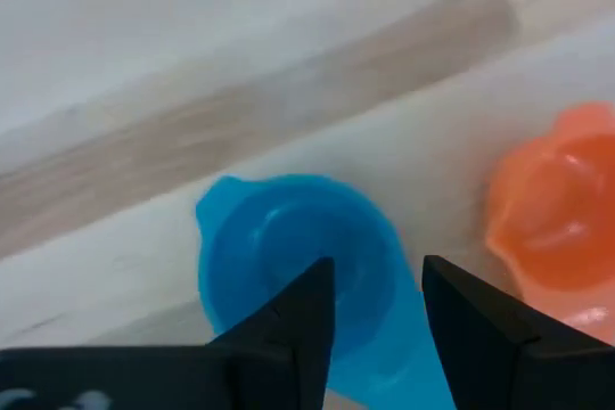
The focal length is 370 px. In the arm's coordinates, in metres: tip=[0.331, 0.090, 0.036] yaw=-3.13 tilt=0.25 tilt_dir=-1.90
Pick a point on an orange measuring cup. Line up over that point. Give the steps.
Orange measuring cup: pixel (581, 216)
Where the gripper would land: (364, 247)
Offset right in the picture ≈ 0.086 m
Offset up in the picture ≈ 0.011 m
Picture right, in the arm's axes = (cos(yaw), sin(yaw)) = (cos(-3.13), sin(-3.13)) = (-1.000, -0.012)
Picture up, in the arm's axes = (-sin(yaw), cos(yaw)) = (0.012, -1.000)
Move = offset right · picture right + offset up · picture up = 0.086 · (-1.000, -0.012) + 0.011 · (0.012, -1.000) = (-0.086, -0.012) m
Goal = tip + move = (0.331, 0.090) + (-0.086, -0.012) = (0.245, 0.078) m
Length of the move = √((-0.086)² + (-0.012)²) = 0.087 m
Lined up already (within 0.02 m)? 0.087 ≥ 0.02, so no
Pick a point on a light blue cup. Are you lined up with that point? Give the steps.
Light blue cup: pixel (281, 221)
Where the gripper would land: (364, 247)
Offset right in the picture ≈ -0.032 m
Offset up in the picture ≈ 0.010 m
Picture right, in the arm's axes = (cos(yaw), sin(yaw)) = (cos(-3.13), sin(-3.13)) = (-1.000, -0.012)
Picture up, in the arm's axes = (-sin(yaw), cos(yaw)) = (0.012, -1.000)
Move = offset right · picture right + offset up · picture up = -0.032 · (-1.000, -0.012) + 0.010 · (0.012, -1.000) = (0.032, -0.010) m
Goal = tip + move = (0.331, 0.090) + (0.032, -0.010) = (0.363, 0.080) m
Length of the move = √(0.032² + (-0.010)²) = 0.034 m
Lined up (within 0.02 m)? 0.034 ≥ 0.02, so no
